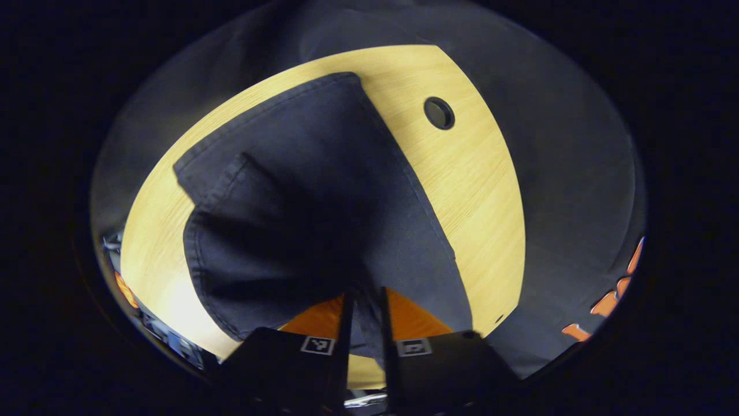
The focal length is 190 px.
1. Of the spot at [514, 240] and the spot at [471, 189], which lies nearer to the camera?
the spot at [471, 189]
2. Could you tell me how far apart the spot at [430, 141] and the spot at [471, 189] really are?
about 128 mm
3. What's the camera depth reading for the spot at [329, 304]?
about 111 mm
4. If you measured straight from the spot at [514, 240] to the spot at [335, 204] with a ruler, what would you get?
about 507 mm
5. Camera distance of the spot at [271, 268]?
about 172 mm
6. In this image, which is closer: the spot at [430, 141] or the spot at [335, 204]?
the spot at [335, 204]
